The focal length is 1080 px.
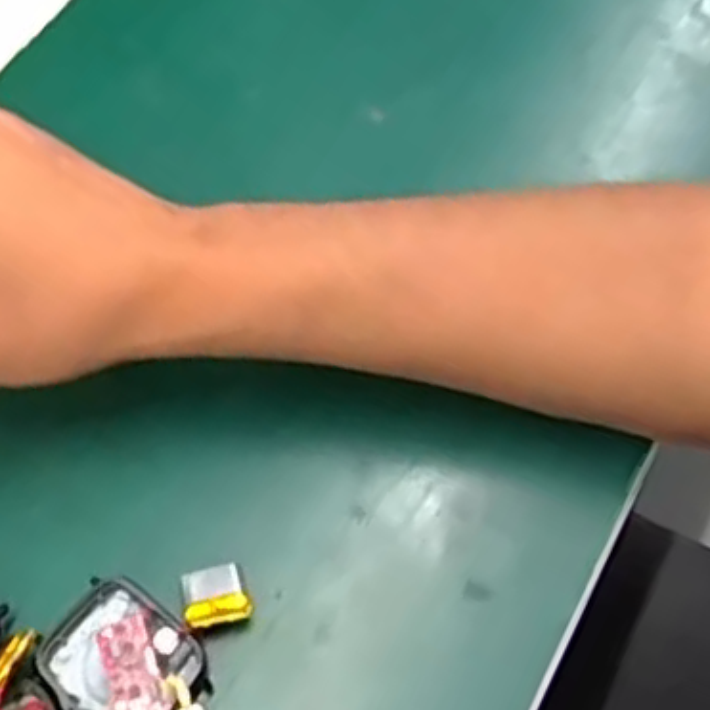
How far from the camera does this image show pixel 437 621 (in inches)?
13.42

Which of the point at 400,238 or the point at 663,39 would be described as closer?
the point at 400,238

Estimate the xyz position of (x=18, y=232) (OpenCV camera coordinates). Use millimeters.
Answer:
(-95, -34, 302)

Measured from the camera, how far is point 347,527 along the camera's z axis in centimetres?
35.4

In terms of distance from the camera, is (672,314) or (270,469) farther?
(270,469)

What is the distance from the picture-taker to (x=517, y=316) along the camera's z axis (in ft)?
1.066

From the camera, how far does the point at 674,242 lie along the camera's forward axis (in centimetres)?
33.2

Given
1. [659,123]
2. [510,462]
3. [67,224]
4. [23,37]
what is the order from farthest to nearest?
[23,37], [659,123], [510,462], [67,224]

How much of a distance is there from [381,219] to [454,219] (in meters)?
0.023

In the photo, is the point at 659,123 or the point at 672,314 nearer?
the point at 672,314

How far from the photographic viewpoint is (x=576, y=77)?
444mm

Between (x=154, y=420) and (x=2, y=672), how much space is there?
93 mm

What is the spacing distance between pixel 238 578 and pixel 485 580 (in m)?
0.077

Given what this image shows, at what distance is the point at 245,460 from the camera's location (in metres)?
0.363

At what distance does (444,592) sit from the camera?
345 millimetres

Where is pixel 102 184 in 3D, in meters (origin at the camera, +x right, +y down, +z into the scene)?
(-0.077, -0.052, 0.326)

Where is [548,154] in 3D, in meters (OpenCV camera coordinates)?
(0.078, -0.081, 0.435)

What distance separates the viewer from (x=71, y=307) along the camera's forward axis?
0.311 metres

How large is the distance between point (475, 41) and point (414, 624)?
0.247m

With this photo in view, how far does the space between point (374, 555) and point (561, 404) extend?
3.02 inches

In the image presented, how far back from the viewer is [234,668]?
335 millimetres

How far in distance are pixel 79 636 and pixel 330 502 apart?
0.286 feet

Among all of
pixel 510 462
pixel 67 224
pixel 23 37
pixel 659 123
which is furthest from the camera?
pixel 23 37
